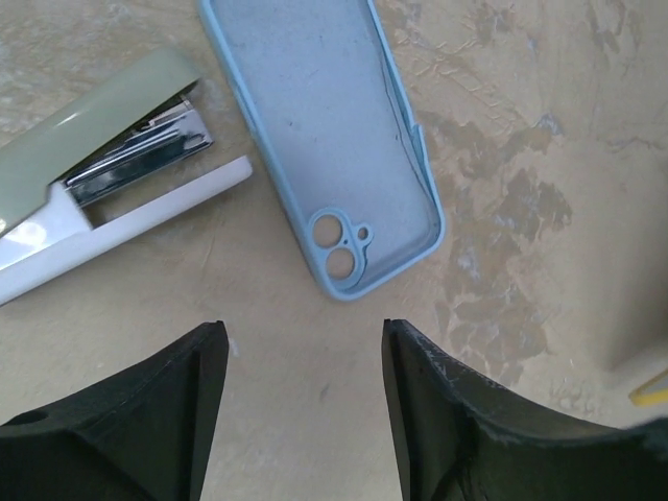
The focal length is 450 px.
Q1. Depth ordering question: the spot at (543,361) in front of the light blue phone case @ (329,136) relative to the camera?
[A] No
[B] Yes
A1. A

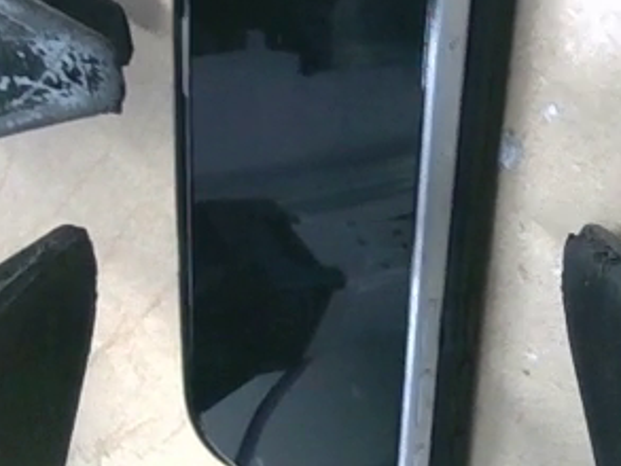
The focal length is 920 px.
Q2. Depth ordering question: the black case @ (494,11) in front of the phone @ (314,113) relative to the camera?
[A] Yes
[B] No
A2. A

